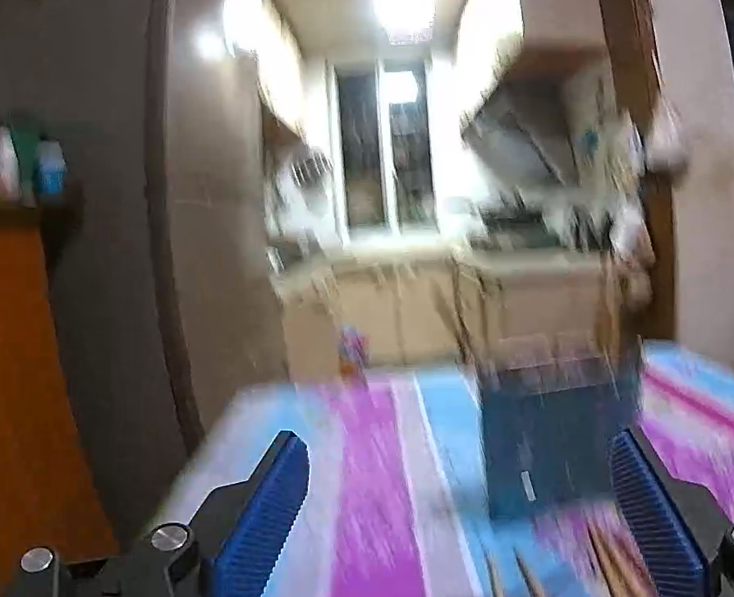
Q1. Camera distance of the spot at (605,331)? I need it in metres. Number only.
A1. 1.82

Q2. Camera-to-spot at (155,350) range? I need it in metres. Number only.
A2. 0.93

Q3. Say the depth of the spot at (364,288). I need it in metres. Number only.
A3. 3.33

Q4. I'd like to know the distance between the spot at (434,286) and the spot at (502,63). I need it in metres. Number only.
A4. 1.59

Q5. For this image, determine the depth of the spot at (434,286). I need it in metres. Number only.
A5. 3.28

Q6. Identify the one closer to the camera: the spot at (502,63) or the spot at (413,576).
A6. spot at (413,576)

